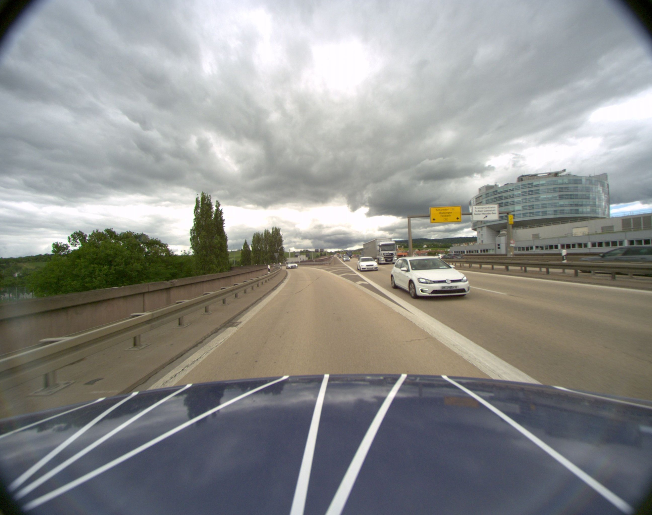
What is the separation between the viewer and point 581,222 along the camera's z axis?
206 feet

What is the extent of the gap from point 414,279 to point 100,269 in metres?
38.3

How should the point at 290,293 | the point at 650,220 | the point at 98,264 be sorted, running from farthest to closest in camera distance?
the point at 650,220 → the point at 98,264 → the point at 290,293

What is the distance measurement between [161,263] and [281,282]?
29.6 metres

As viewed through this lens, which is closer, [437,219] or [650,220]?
[437,219]

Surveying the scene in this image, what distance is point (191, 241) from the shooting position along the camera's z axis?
1621 inches

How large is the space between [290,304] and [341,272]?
15.1m

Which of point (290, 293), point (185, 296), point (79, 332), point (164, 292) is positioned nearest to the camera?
point (79, 332)

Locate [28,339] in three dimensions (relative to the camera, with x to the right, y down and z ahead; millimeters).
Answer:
(-4434, 1176, 3393)

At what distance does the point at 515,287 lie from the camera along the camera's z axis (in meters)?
9.37

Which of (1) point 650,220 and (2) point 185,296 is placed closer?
(2) point 185,296

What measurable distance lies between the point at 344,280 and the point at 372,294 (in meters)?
6.46

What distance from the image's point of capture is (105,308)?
182 inches

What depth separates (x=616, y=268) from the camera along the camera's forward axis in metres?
8.32

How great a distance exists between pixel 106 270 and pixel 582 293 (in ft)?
141

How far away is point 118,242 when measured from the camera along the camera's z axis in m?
32.6

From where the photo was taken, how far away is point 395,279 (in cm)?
988

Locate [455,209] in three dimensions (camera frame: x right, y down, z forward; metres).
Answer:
(19.06, -7.46, 34.03)

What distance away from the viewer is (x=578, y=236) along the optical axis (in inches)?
2414

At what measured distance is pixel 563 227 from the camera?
66.6 meters

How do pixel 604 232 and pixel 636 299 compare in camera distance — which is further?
pixel 604 232

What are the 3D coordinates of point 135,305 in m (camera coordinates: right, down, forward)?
(-4.51, 1.06, 5.39)

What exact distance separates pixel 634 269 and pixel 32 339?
1561 centimetres
